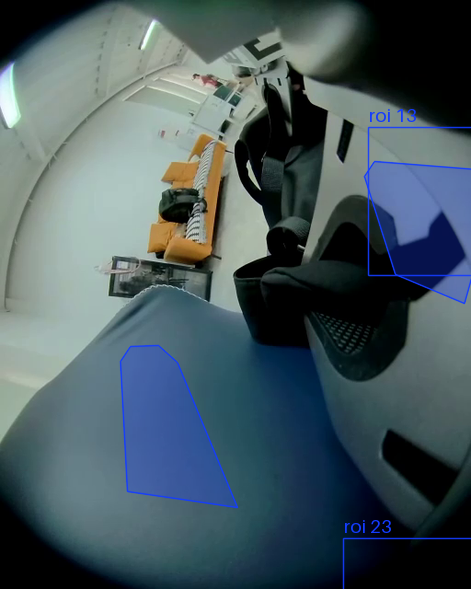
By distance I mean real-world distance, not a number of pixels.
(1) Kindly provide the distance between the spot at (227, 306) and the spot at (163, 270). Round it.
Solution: Approximately 0.7 m.
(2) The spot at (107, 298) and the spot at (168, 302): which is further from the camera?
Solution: The spot at (107, 298).
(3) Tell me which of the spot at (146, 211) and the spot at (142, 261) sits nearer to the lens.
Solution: The spot at (142, 261).
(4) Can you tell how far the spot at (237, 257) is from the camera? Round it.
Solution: Approximately 1.2 m.
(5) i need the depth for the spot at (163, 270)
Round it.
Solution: Approximately 1.3 m.
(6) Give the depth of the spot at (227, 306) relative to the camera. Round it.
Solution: Approximately 1.3 m.
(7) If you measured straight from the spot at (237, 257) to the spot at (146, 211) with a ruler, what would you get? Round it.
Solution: Approximately 1.4 m.
